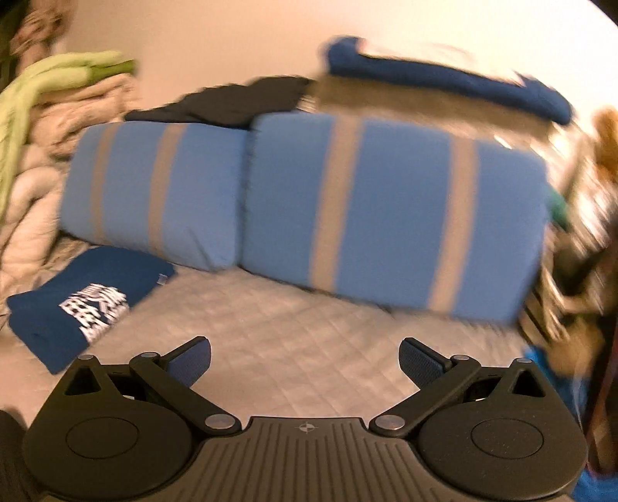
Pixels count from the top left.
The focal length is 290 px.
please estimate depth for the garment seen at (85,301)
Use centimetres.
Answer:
It's about 39.6 cm away.
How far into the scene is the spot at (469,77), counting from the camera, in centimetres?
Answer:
The depth is 38.0 cm.
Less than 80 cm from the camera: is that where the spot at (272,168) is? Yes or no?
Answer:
Yes.
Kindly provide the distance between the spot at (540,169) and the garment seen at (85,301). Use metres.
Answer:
It comes to 0.840 m.
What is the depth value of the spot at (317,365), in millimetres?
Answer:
Looks like 418 mm.
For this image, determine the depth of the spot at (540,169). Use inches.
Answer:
About 14.7 in.
